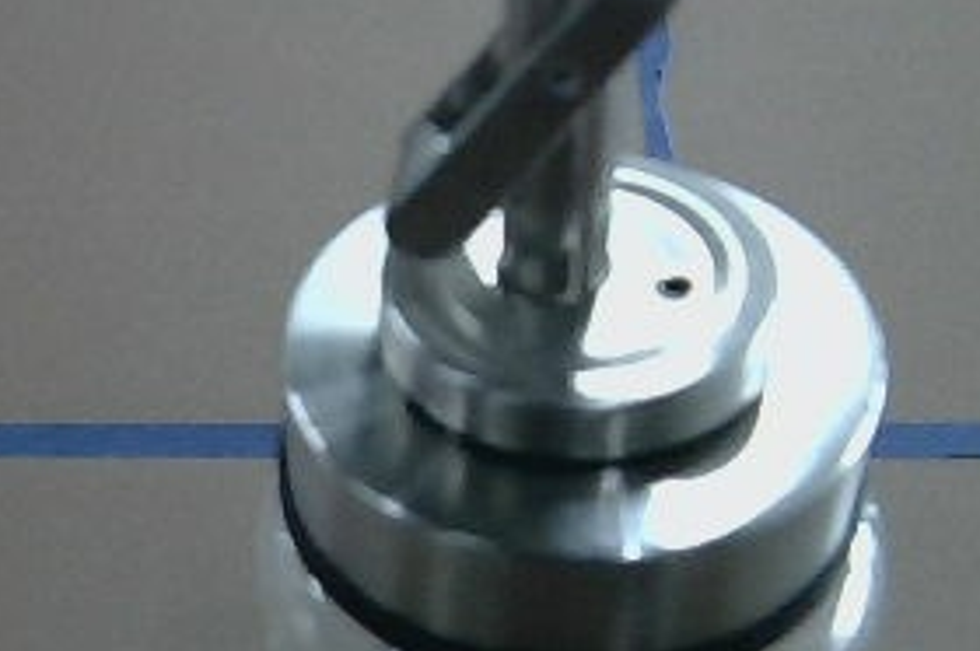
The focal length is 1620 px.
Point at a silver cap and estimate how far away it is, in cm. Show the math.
Position in the image: (582, 383)
Opposite edges: (397, 191), (884, 368)
Apparent span = √((884 - 397)² + (368 - 191)²) = 518 px
Physical span ≈ 4.4 cm
Distance = focal length × physical span / apparent span = 1620 × 4.4 / 518 = 13.8 cm
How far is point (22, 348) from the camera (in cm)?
38.4
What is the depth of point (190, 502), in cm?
34.8
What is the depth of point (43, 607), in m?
0.332
